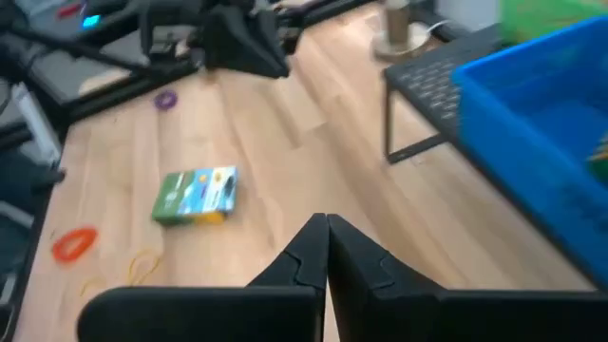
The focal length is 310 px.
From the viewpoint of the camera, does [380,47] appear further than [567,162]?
Yes

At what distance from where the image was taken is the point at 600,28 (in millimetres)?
194

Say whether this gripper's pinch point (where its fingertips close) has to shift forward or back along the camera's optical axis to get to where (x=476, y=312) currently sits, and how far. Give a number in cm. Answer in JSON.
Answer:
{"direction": "back", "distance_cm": 7.5}

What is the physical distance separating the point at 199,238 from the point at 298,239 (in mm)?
345

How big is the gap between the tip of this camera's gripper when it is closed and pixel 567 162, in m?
0.116

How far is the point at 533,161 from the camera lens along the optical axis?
0.515 feet

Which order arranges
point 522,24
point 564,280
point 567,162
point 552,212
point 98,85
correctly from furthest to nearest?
point 98,85, point 564,280, point 522,24, point 552,212, point 567,162

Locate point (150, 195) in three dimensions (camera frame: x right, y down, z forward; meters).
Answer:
(-0.229, 0.033, 0.465)

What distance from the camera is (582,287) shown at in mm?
270

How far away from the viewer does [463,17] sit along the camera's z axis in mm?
587

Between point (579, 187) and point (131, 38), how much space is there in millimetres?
1030

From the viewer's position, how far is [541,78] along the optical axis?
207 mm

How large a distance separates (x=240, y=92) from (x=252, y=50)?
1.015 feet

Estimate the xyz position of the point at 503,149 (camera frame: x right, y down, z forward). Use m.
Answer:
(0.116, -0.014, 0.176)

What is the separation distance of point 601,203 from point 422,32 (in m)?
0.483

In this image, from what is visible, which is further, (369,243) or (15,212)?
(15,212)

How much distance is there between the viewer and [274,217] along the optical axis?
39.0cm

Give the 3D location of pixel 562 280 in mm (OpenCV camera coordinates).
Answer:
(236, 97, 276)

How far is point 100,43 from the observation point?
2.747ft

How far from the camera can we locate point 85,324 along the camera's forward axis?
0.113 ft

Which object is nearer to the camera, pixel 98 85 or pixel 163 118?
pixel 163 118

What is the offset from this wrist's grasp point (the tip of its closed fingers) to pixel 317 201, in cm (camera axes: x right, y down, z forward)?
(1.0, 1.7, 28.0)

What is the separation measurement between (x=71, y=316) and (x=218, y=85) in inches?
17.39

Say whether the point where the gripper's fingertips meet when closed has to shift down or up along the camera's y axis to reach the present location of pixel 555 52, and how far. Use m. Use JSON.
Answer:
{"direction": "up", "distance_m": 0.097}

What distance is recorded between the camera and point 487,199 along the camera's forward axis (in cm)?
33.9

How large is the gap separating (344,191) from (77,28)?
0.898m

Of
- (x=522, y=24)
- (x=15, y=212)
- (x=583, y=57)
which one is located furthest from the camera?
(x=15, y=212)
